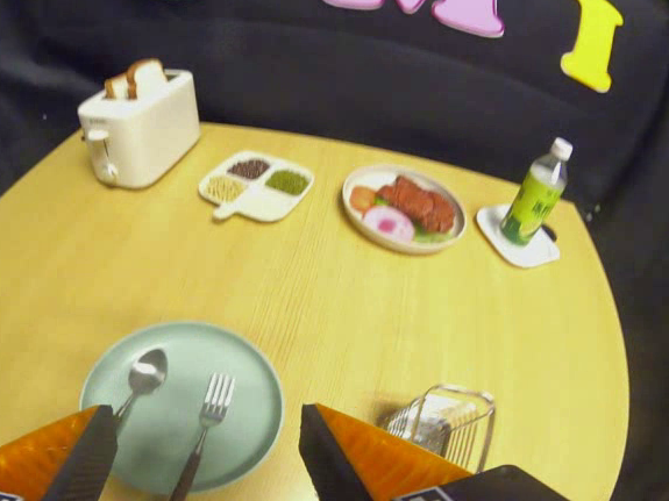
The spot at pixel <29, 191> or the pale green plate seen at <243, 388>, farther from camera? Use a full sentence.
Given the spot at pixel <29, 191> and the pale green plate seen at <243, 388>, the farther one from the lens is the spot at pixel <29, 191>.
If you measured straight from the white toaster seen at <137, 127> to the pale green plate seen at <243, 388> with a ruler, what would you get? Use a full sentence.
Measured in 3D, the distance from the white toaster seen at <137, 127> to the pale green plate seen at <243, 388> is 448 mm.
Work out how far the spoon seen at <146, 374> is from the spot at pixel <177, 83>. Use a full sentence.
The spot at pixel <177, 83> lies at a distance from the spoon seen at <146, 374> of about 543 mm.
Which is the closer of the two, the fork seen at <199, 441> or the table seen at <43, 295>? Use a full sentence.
Comparing how far the fork seen at <199, 441> and the table seen at <43, 295> are from the camera, the nearer is the fork.
